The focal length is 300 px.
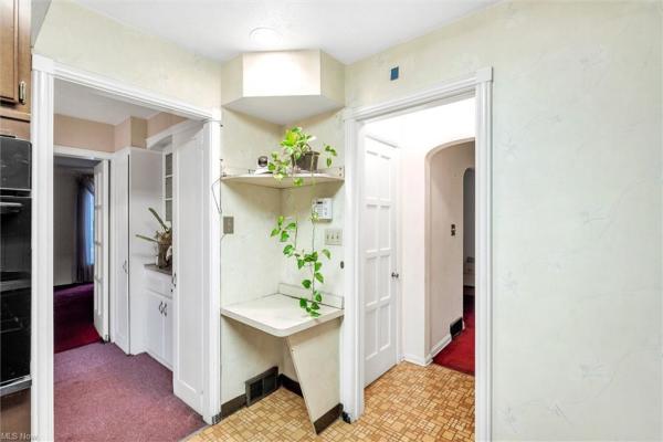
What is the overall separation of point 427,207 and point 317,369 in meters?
1.71

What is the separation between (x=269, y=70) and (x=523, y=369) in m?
2.15

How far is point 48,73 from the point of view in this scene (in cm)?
137

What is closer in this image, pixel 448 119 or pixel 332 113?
pixel 332 113

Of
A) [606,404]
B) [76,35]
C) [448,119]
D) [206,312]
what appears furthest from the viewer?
[448,119]

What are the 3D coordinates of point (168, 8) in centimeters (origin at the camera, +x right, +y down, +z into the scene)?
(-82, -106, 151)

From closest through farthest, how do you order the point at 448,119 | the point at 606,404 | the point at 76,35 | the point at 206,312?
the point at 606,404
the point at 76,35
the point at 206,312
the point at 448,119

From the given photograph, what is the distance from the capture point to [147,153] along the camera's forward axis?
10.2ft

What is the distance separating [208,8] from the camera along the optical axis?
59.1 inches

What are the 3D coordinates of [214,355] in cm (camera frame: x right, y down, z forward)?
(-79, 90, 203)

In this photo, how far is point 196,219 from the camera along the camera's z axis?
2127mm

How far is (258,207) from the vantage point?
7.57ft

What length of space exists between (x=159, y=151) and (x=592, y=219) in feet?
11.7

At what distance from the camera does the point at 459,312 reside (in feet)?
11.8

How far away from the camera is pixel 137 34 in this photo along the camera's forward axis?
1.67 m

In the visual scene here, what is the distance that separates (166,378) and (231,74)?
8.21 ft

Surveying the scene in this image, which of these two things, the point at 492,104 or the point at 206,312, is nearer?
the point at 492,104

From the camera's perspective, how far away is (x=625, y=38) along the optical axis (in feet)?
3.87

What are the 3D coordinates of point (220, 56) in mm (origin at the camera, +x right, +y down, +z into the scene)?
(-723, -1069, 1965)

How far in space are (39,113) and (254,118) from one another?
123 cm

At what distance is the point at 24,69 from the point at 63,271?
6692mm

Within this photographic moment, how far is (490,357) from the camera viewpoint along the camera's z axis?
148cm

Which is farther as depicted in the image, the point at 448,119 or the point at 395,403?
the point at 448,119
